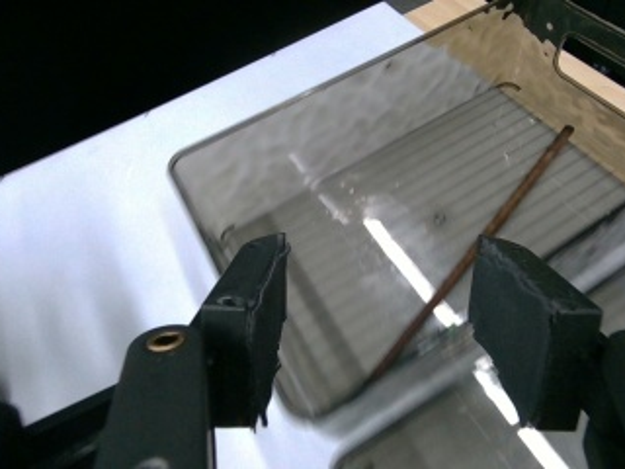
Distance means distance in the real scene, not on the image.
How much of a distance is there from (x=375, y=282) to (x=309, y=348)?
0.182 feet

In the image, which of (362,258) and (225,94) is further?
(225,94)

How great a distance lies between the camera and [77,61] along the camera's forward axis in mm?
430

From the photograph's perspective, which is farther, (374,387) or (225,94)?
(225,94)

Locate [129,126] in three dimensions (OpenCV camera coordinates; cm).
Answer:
(-15.6, -9.3, 37.4)

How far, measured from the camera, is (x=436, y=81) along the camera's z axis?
0.289 m

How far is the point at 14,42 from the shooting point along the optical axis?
15.76 inches

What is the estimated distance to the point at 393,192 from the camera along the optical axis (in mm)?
288

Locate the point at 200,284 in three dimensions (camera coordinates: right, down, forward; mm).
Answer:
(-72, 32, 279)

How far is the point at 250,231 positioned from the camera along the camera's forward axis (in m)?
0.292

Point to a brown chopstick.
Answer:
(471,255)

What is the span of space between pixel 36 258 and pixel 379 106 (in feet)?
0.872

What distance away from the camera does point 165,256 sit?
296 mm

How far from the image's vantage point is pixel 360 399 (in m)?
0.156

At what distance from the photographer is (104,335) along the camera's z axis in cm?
27.2

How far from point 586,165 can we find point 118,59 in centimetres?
44.5

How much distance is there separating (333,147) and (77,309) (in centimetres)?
20.0

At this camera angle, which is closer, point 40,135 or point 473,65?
point 473,65
